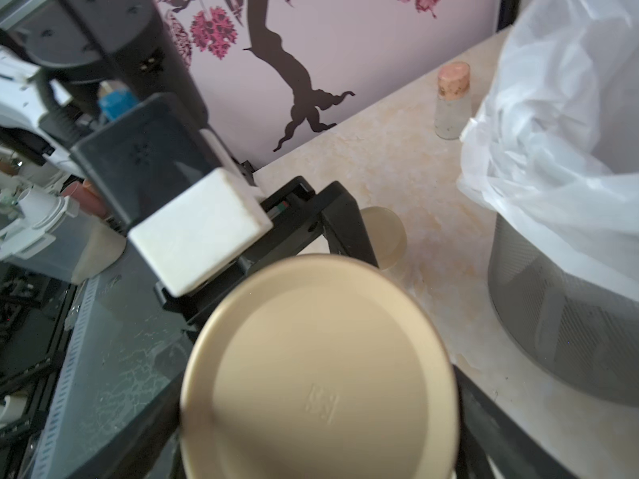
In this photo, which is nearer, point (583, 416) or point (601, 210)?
point (601, 210)

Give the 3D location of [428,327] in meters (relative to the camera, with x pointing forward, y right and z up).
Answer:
(0.080, 0.032, -0.024)

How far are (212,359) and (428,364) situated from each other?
0.06m

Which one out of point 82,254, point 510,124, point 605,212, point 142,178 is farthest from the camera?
point 82,254

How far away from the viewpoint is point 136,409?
18.77 inches

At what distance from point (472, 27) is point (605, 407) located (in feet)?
2.46

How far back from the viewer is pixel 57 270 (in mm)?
663

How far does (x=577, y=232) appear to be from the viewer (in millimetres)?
123

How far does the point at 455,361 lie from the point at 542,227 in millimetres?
250

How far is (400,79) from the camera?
69.2 cm

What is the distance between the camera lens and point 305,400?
8.0 centimetres

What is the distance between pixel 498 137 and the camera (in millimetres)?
159

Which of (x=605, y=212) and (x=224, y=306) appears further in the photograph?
(x=605, y=212)

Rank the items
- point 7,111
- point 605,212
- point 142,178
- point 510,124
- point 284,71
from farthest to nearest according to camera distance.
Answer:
point 284,71
point 7,111
point 510,124
point 605,212
point 142,178

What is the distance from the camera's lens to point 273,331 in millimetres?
84

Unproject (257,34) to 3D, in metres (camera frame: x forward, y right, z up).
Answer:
(0.546, -0.129, 0.397)

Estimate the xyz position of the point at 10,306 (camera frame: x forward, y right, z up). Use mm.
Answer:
(2276, -2585, -528)

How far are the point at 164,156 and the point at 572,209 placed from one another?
0.528 feet

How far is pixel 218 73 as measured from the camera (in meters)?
0.57

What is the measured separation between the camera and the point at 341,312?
0.08 metres

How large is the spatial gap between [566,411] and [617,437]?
0.04 metres

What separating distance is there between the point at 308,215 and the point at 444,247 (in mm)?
340
